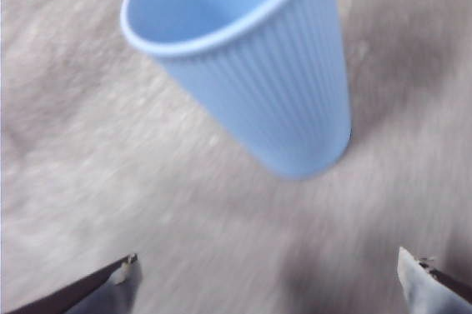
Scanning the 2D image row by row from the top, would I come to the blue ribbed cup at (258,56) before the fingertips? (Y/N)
Y.

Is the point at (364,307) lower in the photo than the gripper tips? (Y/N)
Y.

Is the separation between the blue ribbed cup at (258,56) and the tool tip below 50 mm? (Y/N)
N.

